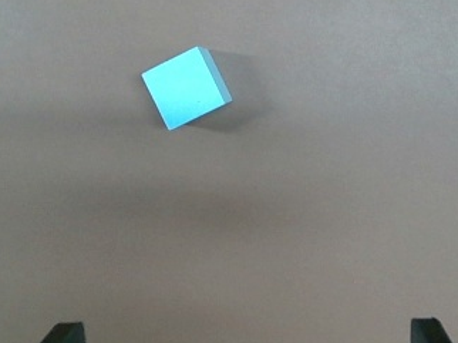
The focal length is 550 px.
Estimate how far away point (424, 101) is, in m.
0.560
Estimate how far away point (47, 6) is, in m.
0.570
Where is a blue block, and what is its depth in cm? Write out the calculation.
Position in the image: (187, 87)
Opposite edges: (172, 59), (201, 116)
Size in the image = √((201 - 172)² + (116 - 59)²) = 64 px
Physical size ≈ 5.9 cm
Depth = focal length × physical size / size in the image = 550 × 5.9 / 64 = 50.7 cm
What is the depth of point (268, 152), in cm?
57.3
